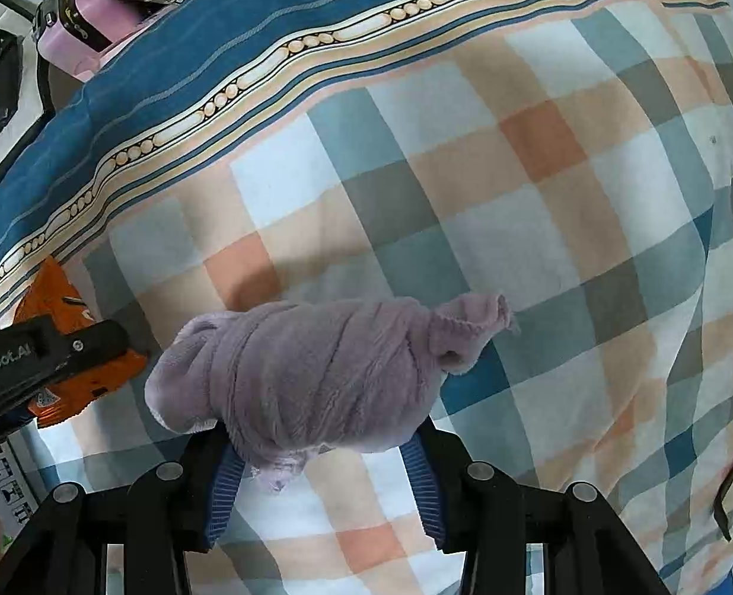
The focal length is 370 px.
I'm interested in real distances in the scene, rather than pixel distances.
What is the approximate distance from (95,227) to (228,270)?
0.09 metres

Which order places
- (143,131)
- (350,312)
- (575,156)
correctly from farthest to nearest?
(143,131) > (575,156) > (350,312)

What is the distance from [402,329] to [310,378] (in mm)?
26

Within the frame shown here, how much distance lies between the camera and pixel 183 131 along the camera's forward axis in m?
0.15

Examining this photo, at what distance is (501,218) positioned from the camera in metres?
0.14

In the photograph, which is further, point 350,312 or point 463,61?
point 463,61

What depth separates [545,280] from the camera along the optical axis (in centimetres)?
13.6

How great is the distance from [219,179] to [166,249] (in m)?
0.04

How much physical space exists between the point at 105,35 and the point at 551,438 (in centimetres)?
100.8

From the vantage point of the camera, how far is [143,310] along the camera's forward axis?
0.16 meters

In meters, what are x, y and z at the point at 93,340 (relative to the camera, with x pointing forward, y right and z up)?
(0.136, -0.127, -0.020)

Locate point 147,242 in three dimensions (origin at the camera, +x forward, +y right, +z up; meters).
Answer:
(0.154, -0.105, 0.028)

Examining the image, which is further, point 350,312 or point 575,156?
point 575,156

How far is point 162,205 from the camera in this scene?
0.15m

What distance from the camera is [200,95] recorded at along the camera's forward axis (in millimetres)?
148

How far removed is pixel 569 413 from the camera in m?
0.14

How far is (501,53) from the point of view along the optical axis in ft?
0.42

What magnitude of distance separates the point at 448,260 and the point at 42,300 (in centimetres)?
21.0

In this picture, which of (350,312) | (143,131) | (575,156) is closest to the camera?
(350,312)

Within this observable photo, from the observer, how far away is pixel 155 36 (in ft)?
0.50

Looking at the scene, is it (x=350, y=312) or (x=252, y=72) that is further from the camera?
(x=252, y=72)

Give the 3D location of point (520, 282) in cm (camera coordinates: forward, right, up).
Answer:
(13.9, 6.2, 0.6)

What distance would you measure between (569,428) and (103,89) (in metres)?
0.32
